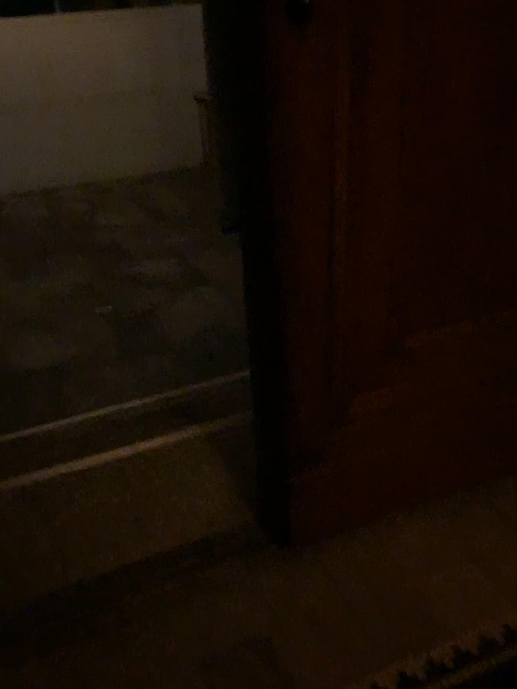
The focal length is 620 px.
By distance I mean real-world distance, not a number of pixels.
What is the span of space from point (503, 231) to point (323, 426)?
28.9 inches

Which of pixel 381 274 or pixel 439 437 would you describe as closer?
pixel 381 274

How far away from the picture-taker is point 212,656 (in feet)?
5.13

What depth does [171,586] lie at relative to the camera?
175 centimetres

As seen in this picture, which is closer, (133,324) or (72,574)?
(72,574)

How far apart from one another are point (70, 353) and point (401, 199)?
342 centimetres

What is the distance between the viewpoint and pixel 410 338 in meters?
1.74

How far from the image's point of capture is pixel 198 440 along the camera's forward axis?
2.28 metres

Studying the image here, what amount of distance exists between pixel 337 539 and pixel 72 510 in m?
0.86

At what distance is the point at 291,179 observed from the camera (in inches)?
53.6

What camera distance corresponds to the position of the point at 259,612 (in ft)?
5.47

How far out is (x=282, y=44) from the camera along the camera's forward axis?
3.99 ft

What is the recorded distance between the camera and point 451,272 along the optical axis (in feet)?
5.59

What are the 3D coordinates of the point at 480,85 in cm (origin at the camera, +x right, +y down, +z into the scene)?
(53, -61, 146)

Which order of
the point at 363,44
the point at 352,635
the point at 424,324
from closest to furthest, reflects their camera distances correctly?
the point at 363,44
the point at 352,635
the point at 424,324

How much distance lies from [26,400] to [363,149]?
10.3 feet

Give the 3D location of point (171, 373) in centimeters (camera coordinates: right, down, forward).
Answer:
(-58, 19, 408)

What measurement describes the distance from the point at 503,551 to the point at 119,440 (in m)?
1.42

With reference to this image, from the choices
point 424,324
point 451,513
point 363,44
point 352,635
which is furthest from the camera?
point 451,513

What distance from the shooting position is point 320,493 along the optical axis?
186 cm

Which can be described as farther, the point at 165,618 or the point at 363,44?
the point at 165,618

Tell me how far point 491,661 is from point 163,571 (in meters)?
0.90

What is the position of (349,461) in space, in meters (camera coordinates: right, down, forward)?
(0.27, 0.35, 1.85)
